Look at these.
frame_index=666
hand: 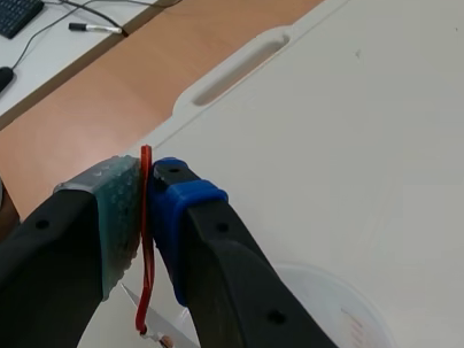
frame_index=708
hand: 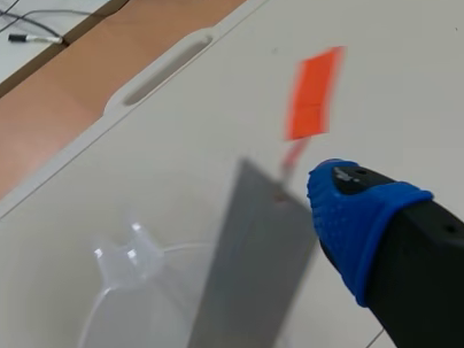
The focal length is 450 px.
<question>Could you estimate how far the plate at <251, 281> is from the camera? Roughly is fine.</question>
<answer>7 in</answer>
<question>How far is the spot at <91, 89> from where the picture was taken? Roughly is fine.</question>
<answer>30 in</answer>
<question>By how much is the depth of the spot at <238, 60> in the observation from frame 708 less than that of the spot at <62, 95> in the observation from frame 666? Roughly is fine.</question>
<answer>16 in</answer>
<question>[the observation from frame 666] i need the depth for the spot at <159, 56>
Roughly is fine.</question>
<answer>31 in</answer>
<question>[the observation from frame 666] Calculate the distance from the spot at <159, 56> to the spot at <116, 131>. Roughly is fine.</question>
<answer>7 in</answer>
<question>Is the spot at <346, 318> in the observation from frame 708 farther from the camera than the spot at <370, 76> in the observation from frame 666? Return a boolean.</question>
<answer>false</answer>
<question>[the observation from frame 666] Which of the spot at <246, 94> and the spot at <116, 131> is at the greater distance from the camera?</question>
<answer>the spot at <116, 131></answer>
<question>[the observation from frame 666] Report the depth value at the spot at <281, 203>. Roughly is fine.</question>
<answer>12 in</answer>
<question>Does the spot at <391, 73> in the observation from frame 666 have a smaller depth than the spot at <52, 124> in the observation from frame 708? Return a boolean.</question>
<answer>true</answer>
